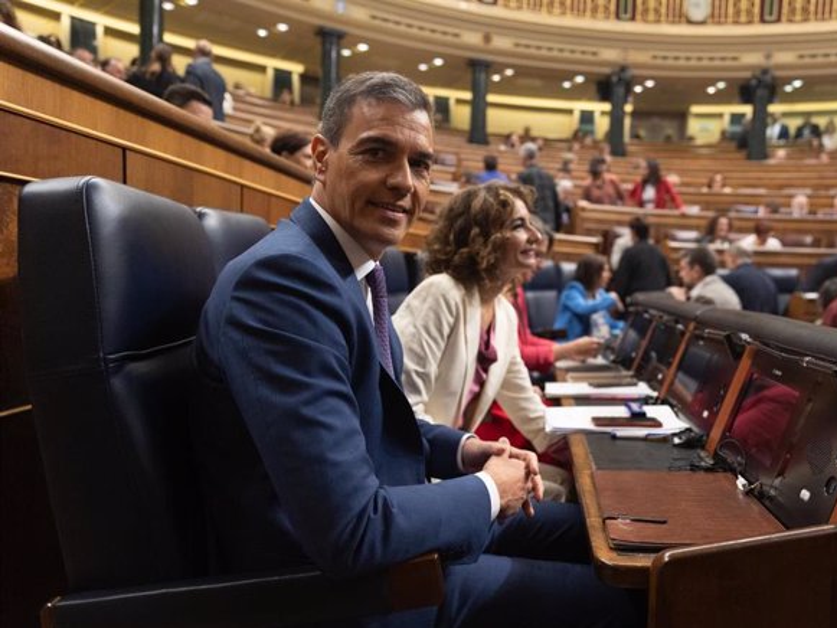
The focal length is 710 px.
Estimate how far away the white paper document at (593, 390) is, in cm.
198.7
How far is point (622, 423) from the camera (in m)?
1.540
